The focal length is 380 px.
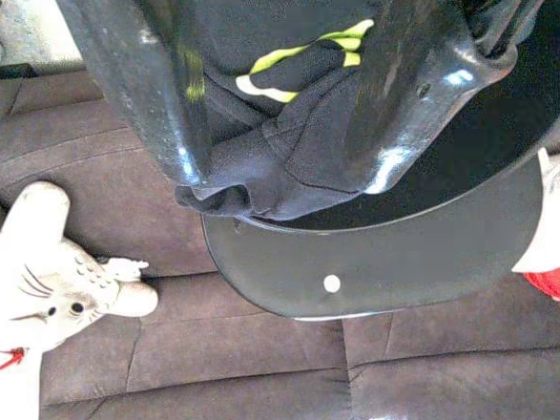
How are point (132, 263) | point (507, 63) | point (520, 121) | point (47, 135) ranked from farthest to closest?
point (132, 263)
point (47, 135)
point (520, 121)
point (507, 63)

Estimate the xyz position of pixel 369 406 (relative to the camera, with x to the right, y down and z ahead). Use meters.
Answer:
(0.242, 0.529, 1.017)

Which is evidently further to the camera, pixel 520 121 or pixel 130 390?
pixel 130 390

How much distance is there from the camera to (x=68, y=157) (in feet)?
2.25

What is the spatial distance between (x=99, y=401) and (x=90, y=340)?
6.66 inches

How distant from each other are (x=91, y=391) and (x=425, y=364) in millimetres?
912

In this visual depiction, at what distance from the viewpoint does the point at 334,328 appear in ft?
3.43

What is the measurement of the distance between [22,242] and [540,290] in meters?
1.22

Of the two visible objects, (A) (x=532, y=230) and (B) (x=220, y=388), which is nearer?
(A) (x=532, y=230)

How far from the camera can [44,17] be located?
85.7cm

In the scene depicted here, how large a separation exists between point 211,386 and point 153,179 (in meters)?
0.62

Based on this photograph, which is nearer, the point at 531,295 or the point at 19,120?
the point at 19,120

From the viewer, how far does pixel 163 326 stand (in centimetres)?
101.4

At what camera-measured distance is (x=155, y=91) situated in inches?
2.40

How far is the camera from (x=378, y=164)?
85mm

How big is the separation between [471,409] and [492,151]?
0.91 m

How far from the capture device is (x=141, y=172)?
695 mm

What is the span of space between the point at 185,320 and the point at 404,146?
103.0cm

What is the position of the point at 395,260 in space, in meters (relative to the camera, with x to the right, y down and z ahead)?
(0.144, 0.063, 0.476)

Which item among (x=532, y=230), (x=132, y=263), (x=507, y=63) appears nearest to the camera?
(x=507, y=63)

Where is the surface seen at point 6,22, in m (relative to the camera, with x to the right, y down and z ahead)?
(-0.634, -0.434, 0.853)

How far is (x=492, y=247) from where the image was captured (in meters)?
0.47

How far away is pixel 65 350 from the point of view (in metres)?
1.02
